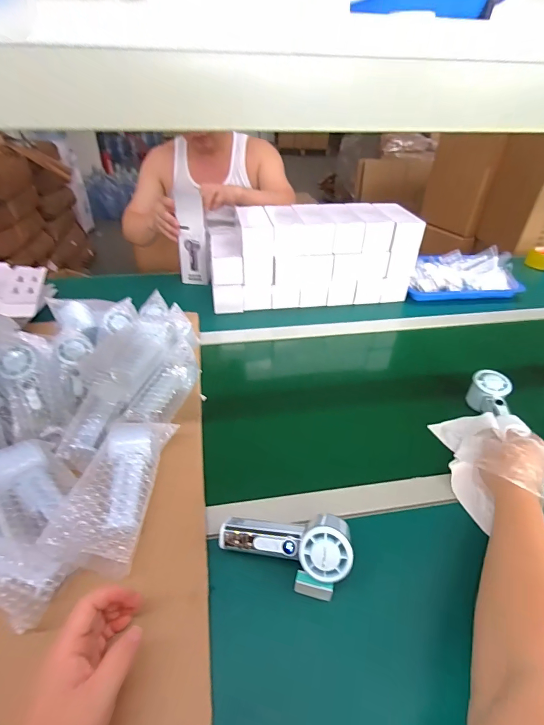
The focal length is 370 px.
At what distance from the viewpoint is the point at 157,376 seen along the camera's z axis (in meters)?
0.615

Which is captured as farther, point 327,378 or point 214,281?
point 327,378

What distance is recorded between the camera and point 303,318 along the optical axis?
0.968 meters

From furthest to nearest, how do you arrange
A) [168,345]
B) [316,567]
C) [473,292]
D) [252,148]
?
[252,148]
[473,292]
[168,345]
[316,567]

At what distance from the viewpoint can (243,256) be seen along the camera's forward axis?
0.829 m

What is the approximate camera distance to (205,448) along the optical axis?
580 mm

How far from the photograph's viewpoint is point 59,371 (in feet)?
1.917

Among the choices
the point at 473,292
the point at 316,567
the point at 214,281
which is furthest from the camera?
the point at 473,292

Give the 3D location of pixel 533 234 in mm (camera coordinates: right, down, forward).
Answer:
(1125, -552, 1574)

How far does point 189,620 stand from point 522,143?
219.5cm

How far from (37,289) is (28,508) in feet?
1.893

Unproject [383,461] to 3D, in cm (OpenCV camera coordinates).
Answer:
(18.4, 16.4, 60.7)

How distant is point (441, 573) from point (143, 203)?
3.970ft

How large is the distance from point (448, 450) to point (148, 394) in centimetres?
48.7

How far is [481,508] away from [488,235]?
6.029 ft

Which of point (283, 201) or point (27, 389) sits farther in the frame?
point (283, 201)

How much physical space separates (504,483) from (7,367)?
703mm

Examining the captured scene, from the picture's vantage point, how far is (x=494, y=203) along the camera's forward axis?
1.828 metres

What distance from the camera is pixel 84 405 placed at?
0.556m

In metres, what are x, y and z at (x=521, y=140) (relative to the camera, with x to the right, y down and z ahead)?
(1.145, -1.016, 1.676)

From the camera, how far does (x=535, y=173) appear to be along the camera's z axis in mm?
1669

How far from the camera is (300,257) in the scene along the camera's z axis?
2.825 feet

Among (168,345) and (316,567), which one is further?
(168,345)
